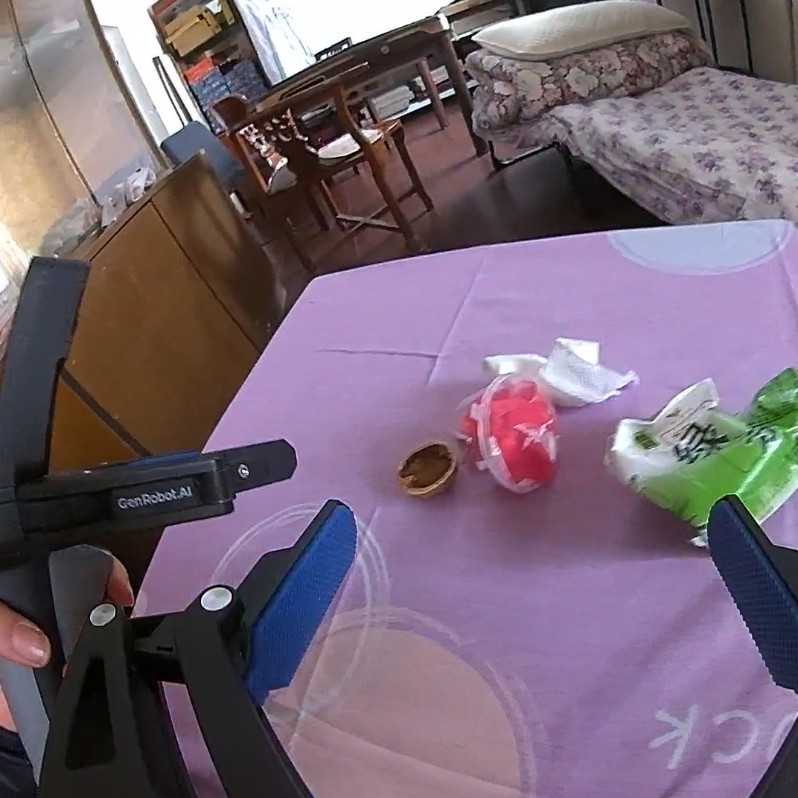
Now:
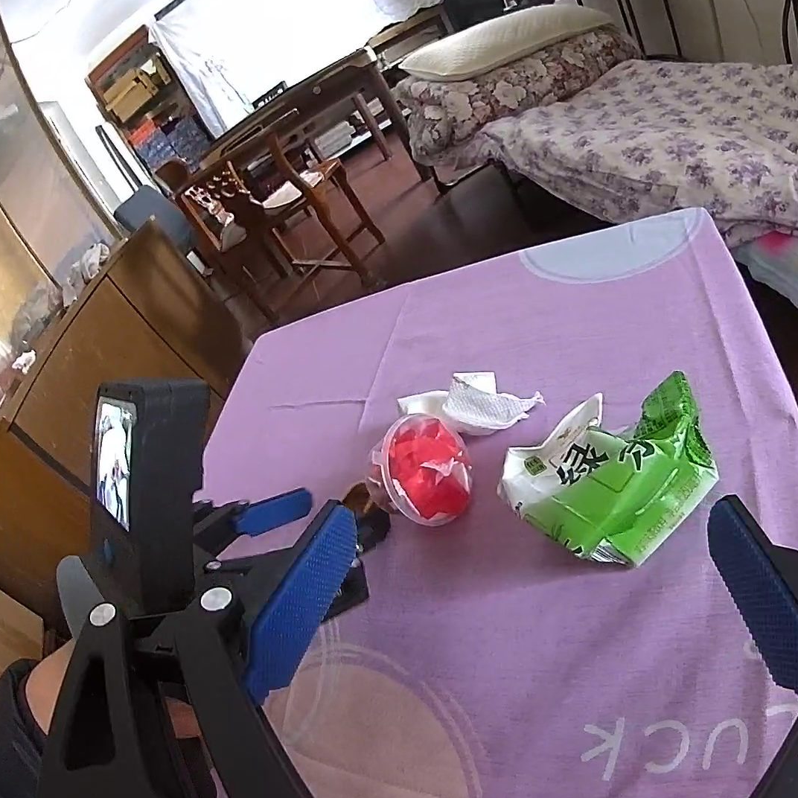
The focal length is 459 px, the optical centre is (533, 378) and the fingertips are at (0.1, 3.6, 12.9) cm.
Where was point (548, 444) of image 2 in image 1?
[659, 420]
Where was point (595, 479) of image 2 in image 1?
[722, 458]
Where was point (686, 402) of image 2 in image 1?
out of view
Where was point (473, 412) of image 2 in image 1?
[571, 380]
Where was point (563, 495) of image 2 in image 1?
[688, 471]
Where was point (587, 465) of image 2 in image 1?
[706, 444]
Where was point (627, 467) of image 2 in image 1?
[754, 449]
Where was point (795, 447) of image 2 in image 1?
out of view
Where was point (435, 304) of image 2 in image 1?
[516, 269]
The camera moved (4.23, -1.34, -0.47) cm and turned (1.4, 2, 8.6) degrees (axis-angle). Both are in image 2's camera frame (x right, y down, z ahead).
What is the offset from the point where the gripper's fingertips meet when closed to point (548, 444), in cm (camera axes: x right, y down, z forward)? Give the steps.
Same point in image 1: (659, 420)
Lens distortion: small
Without the rotation = (659, 420) rotated by (-1.4, -2, -8.6) degrees = (648, 413)
Shift in x = 648 - 548 = 100 px
Pixels from centre = 648 - 533 = 115 px
Depth = (focal length × move right - pixels from centre × move ahead) / shift = (459 × 4.23 - 115 × (-0.47)) / 100 = (1941.57 - (-54.05)) / 100 = 1995.62 / 100 = 20.0 cm
Right of the camera = (x - centre x) × depth / focal length = (548 - 533) × 20.0 / 459 = 0.7 cm
Down from the camera = (y - centre y) × depth / focal length = (444 - 378) × 20.0 / 459 = 2.9 cm
From the fingertips = (right, down, depth) - fingertips = (0.7, 2.9, 20.0) - (0.1, 3.6, 12.9) = (0.6, -0.7, 7.1) cm
Between the fingers? no
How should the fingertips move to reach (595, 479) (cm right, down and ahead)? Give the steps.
Same point in image 1: (722, 458)
Lens distortion: too large to triangulate
Estimated depth ≈ 15.3 cm
Right of the camera = (x - centre x) × depth / focal length = (595 - 533) × 15.3 / 459 = 2.1 cm
Down from the camera = (y - centre y) × depth / focal length = (479 - 378) × 15.3 / 459 = 3.4 cm
From the fingertips = (right, down, depth) - fingertips = (2.1, 3.4, 15.3) - (0.1, 3.6, 12.9) = (2.0, -0.2, 2.4) cm
Between the fingers? no
